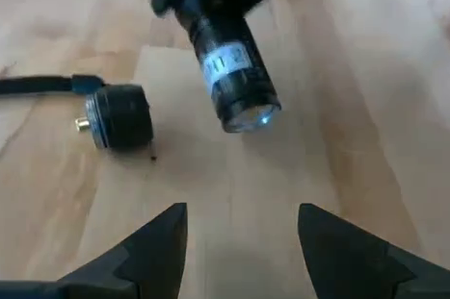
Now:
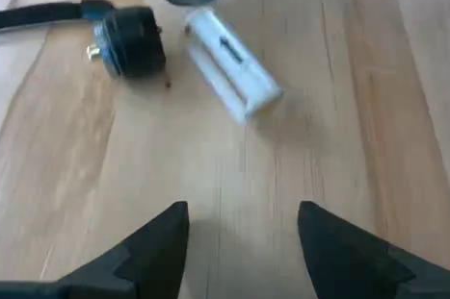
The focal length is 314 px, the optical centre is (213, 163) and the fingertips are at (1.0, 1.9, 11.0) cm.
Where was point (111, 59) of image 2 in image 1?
[99, 130]
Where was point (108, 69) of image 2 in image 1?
[95, 140]
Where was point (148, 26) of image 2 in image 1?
[139, 101]
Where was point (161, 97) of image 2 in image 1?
[146, 170]
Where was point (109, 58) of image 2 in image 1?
[97, 129]
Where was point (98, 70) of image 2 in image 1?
[84, 143]
